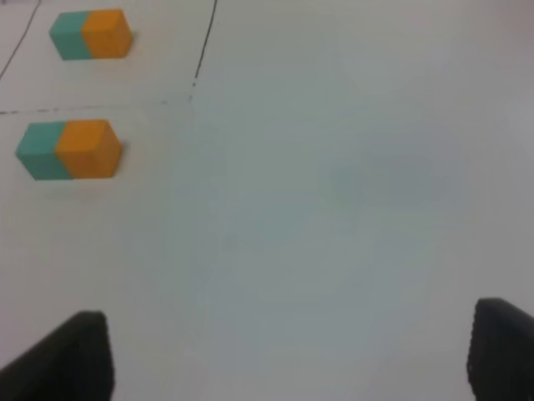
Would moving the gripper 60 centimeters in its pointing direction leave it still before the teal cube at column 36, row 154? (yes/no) No
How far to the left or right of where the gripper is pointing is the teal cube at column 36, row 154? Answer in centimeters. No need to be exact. left: 20
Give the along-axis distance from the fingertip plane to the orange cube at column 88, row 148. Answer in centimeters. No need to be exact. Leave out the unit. 34
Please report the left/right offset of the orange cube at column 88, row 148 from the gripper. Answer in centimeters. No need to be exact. left: 15
